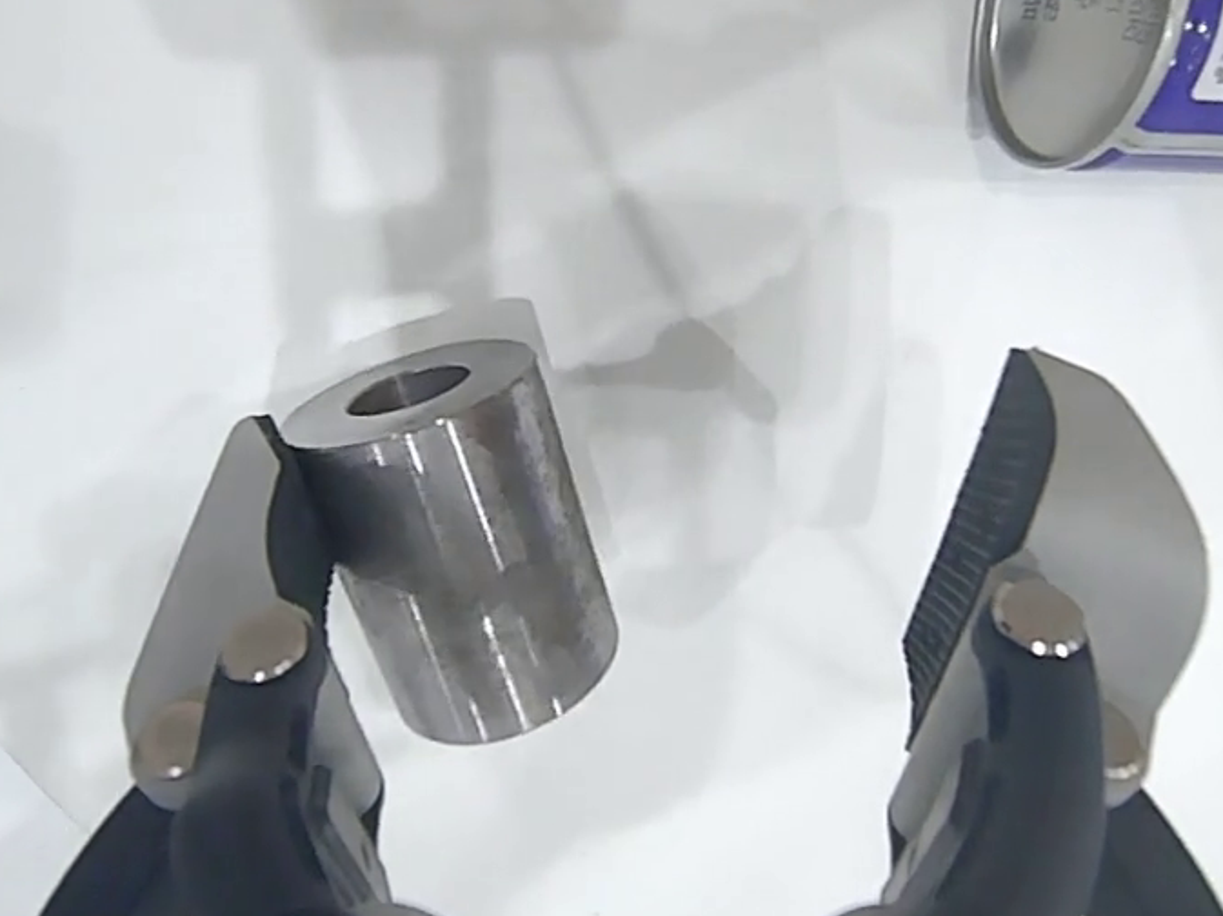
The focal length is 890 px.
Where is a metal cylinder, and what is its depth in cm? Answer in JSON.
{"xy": [447, 495], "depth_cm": 11.2}
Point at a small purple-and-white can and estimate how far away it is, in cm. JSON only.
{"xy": [1174, 8], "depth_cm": 10.9}
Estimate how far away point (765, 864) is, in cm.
20.4
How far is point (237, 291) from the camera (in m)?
0.14
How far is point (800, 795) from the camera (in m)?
0.20
